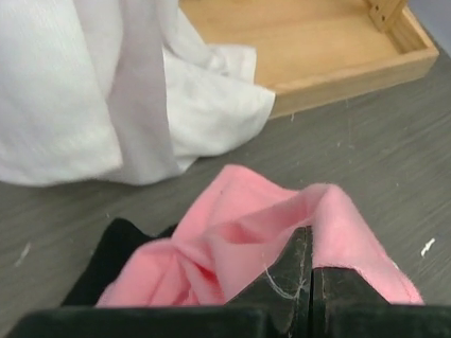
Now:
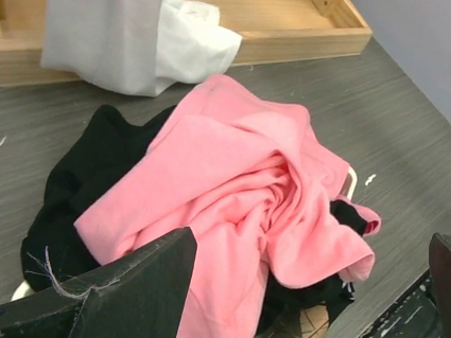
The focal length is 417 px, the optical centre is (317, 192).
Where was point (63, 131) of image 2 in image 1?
[85, 230]
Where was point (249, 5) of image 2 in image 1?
[293, 35]
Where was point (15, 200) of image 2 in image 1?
hidden
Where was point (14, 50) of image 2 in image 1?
hidden
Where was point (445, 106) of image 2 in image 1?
out of view
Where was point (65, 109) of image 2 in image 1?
[88, 202]
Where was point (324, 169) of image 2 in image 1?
hidden
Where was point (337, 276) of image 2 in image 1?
out of view
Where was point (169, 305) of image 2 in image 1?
on the gripper
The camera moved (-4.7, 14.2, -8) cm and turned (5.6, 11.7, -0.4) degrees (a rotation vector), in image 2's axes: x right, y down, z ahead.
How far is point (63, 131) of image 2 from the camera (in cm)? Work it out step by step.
Match in image 1: (85, 230)
Lens distortion: small
Corrected for the turn = (85, 230) rotated by (-5.6, -11.7, 0.4) degrees = (-48, 279)
Parallax in y = 279 − 131 = 148 px
Pixels from centre = 279 − 192 = 87 px
Depth = (focal length × move down − pixels from centre × move ahead) / parallax = (417 × 14.2 − 87 × (-8)) / 148 = (5921.4 − (-696)) / 148 = 6617.4 / 148 = 44.7 cm
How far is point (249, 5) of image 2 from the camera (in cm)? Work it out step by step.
Match in image 1: (293, 35)
Lens distortion: small
Corrected for the turn = (293, 35) rotated by (-5.6, -11.7, 0.4) degrees = (208, 75)
Parallax in y = 75 − 5 = 70 px
Pixels from centre = 75 − 192 = -117 px
Depth = (focal length × move down − pixels from centre × move ahead) / parallax = (417 × 14.2 − (-117) × (-8)) / 70 = (5921.4 − 936) / 70 = 4985.4 / 70 = 71.2 cm
